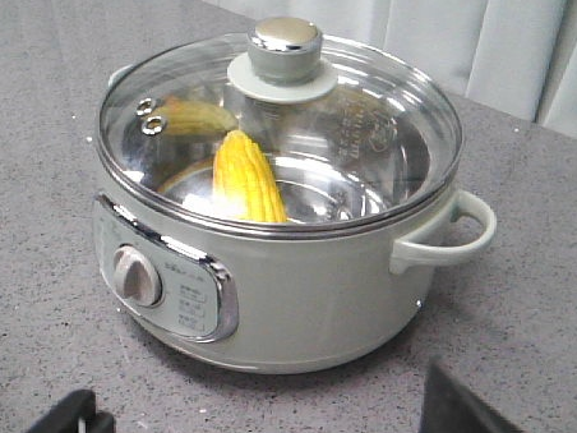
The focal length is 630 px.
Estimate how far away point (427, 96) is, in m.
0.44
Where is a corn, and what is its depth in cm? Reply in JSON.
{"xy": [245, 189], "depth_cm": 43.9}
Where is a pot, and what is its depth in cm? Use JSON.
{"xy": [299, 291], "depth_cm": 35.6}
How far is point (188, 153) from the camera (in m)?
0.49
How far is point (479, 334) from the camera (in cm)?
46.9
